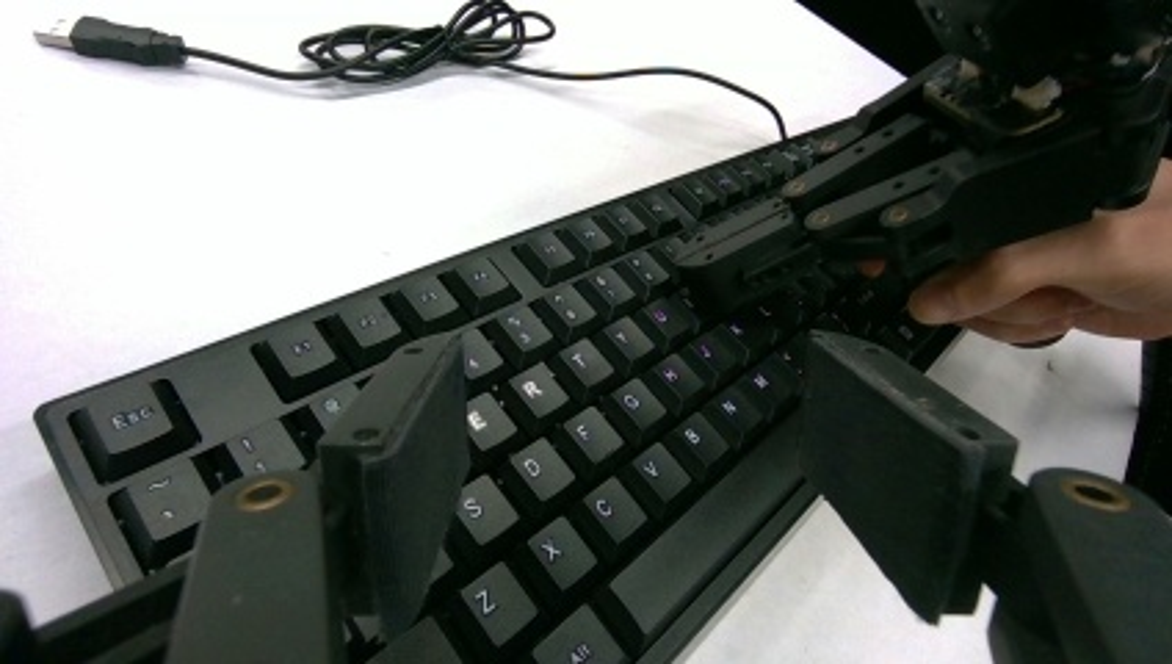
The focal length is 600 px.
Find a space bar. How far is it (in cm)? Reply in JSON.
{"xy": [653, 587], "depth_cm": 14.7}
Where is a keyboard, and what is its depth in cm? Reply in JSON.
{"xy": [637, 493], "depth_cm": 16.4}
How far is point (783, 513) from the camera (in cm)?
17.8
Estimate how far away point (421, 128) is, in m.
0.261
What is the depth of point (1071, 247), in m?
0.177
